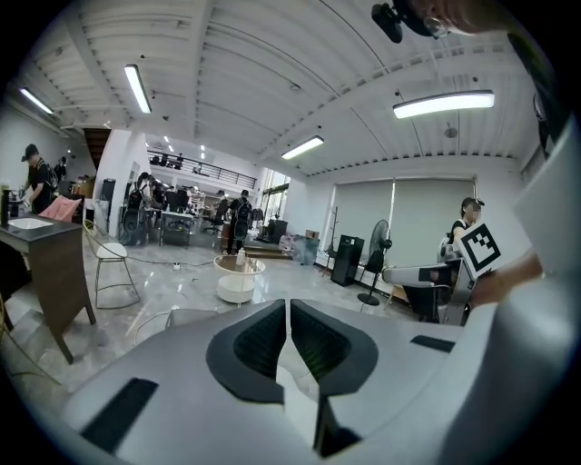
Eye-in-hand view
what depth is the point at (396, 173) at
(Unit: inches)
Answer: It's roughly 90.2 in from the lens.
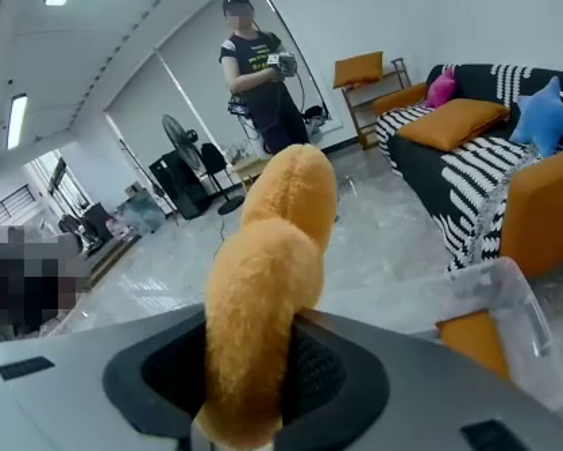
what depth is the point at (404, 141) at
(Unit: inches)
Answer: It's roughly 44.9 in from the lens.
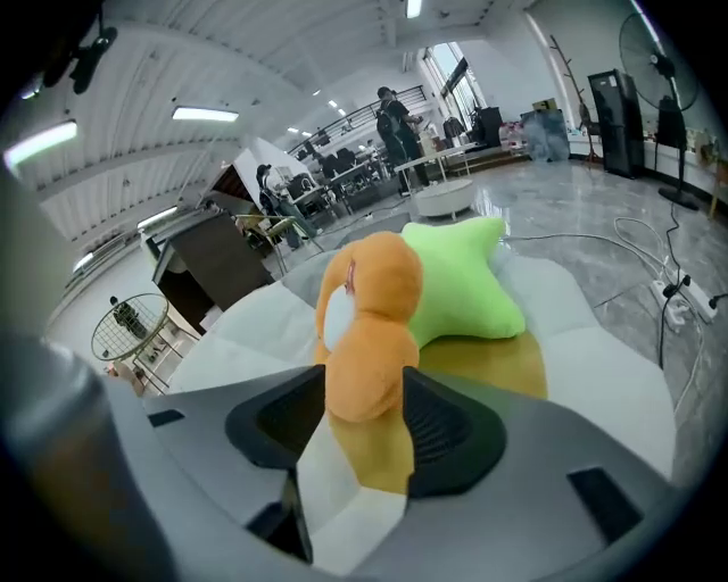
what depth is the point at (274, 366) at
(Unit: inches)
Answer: It's roughly 13.0 in from the lens.
